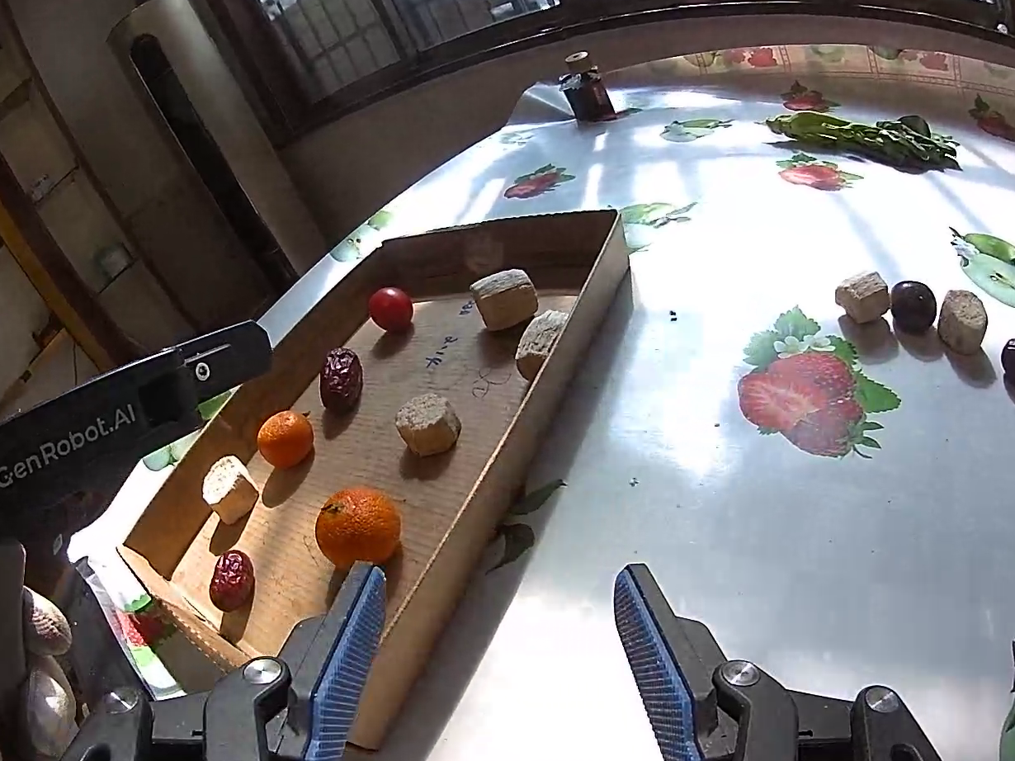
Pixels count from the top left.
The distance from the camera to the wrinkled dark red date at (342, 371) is 286 mm.
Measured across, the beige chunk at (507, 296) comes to 34 mm.
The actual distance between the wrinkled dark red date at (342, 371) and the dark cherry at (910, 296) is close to 310 mm.
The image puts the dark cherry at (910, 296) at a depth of 174 mm.
